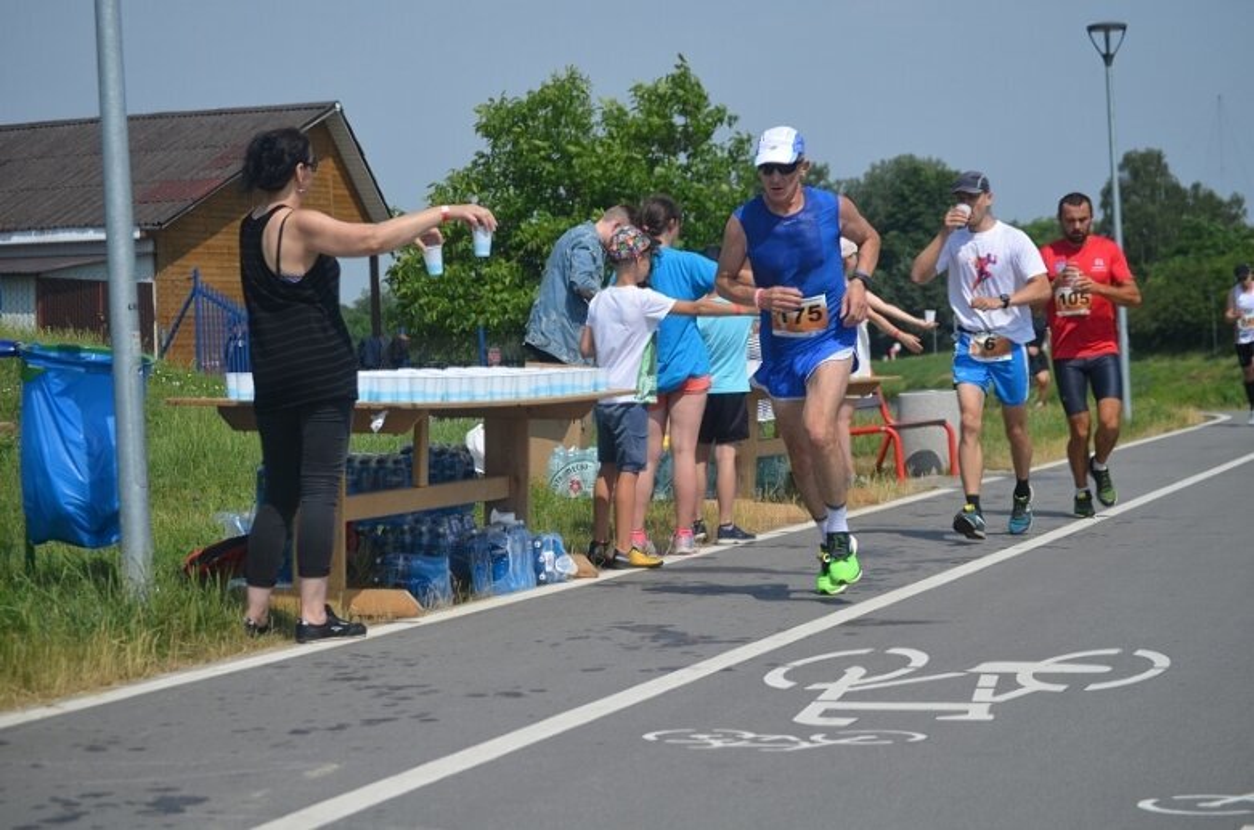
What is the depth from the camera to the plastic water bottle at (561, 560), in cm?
1098.4
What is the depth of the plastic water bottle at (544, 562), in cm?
1088.3
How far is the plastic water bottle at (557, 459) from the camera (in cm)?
1620.3
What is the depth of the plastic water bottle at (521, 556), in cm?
1064.8
